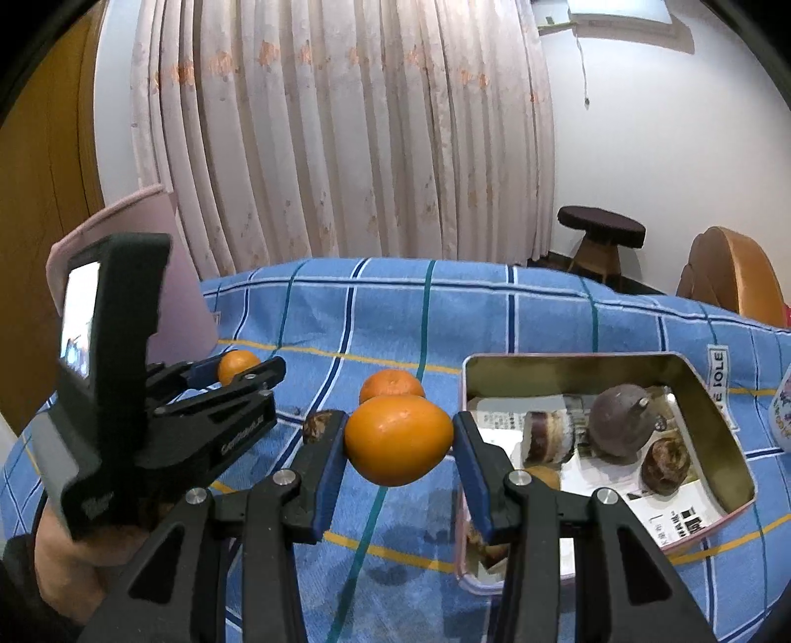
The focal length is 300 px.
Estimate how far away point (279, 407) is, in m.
0.240
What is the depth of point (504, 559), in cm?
10.6
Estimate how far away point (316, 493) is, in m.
0.070
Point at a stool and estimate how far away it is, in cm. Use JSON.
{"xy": [608, 231], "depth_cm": 137.9}
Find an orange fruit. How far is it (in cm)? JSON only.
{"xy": [396, 438], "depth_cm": 9.5}
